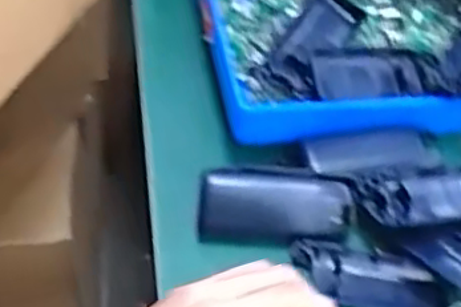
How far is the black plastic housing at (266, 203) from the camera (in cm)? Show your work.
Edge pixels: (198, 204), (351, 211)
True size ≈ 10.4 cm
Apparent size = √((351 − 198)² + (211 − 204)²) = 153 px
Focal length ≈ 770 px
Distance = focal length × true size ÷ apparent size = 770 × 10.4 ÷ 153 = 52.3 cm
